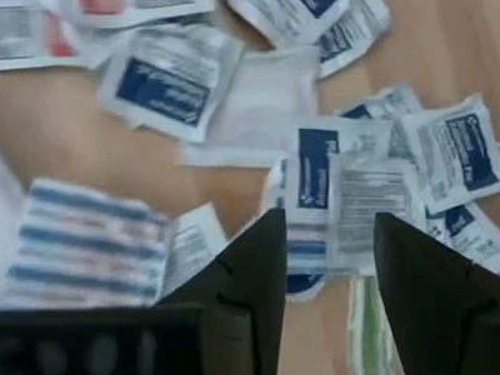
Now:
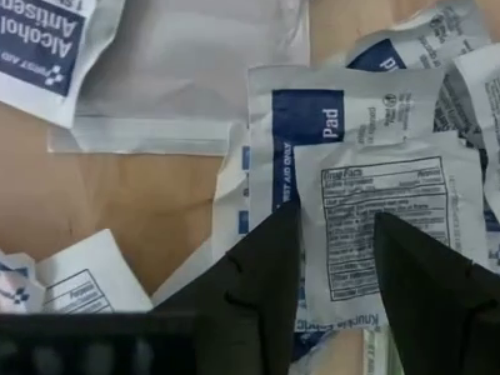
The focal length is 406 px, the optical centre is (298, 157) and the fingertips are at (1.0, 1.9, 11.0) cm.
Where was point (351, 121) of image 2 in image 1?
[342, 148]
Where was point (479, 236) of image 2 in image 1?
[423, 222]
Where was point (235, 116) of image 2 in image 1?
[277, 148]
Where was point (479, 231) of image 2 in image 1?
[422, 219]
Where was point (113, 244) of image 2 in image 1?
[212, 210]
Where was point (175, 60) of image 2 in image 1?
[247, 116]
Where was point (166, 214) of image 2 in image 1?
[238, 198]
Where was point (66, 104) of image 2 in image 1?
[196, 131]
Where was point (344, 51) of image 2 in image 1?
[337, 113]
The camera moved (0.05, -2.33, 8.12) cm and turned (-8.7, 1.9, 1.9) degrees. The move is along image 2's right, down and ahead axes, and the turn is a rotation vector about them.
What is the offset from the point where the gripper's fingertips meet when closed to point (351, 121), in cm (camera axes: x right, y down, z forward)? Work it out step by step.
In image 1: (342, 148)
Lens distortion: small
Without the rotation = (342, 148) rotated by (8.7, -1.9, -1.9) degrees = (328, 85)
Shift in y = 85 − 121 = -36 px
Pixels from centre = 85 − 157 = -72 px
Depth = (focal length × move down − pixels from centre × move ahead) / shift = (406 × (-2.33) − (-72) × 8.12) / (-36) = (-945.98 − (-584.64)) / (-36) = -361.34 / (-36) = 10.0 cm
Right of the camera = (x − centre x) × depth / focal length = (351 − 298) × 10.0 / 406 = 1.3 cm
Down from the camera = (y − centre y) × depth / focal length = (121 − 157) × 10.0 / 406 = -0.9 cm
Offset = (right, down, depth) − fingertips = (1.3, -0.9, 10.0) − (1.0, 1.9, 11.0) = (0.3, -2.8, -1.0) cm
Between the fingers? no
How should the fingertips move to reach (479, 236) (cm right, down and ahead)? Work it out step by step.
In image 1: (423, 222)
Lens distortion: small
Without the rotation = (423, 222) rotated by (8.7, -1.9, -1.9) degrees = (408, 156)
Shift in y = 156 − 236 = -80 px
Pixels from centre = 156 − 157 = -1 px
Depth = (focal length × move down − pixels from centre × move ahead) / shift = (406 × (-2.33) − (-1) × 8.12) / (-80) = (-945.98 − (-8.12)) / (-80) = -937.86 / (-80) = 11.7 cm
Right of the camera = (x − centre x) × depth / focal length = (479 − 298) × 11.7 / 406 = 5.2 cm
Down from the camera = (y − centre y) × depth / focal length = (236 − 157) × 11.7 / 406 = 2.3 cm
Offset = (right, down, depth) − fingertips = (5.2, 2.3, 11.7) − (1.0, 1.9, 11.0) = (4.2, 0.4, 0.7) cm
Between the fingers? maybe
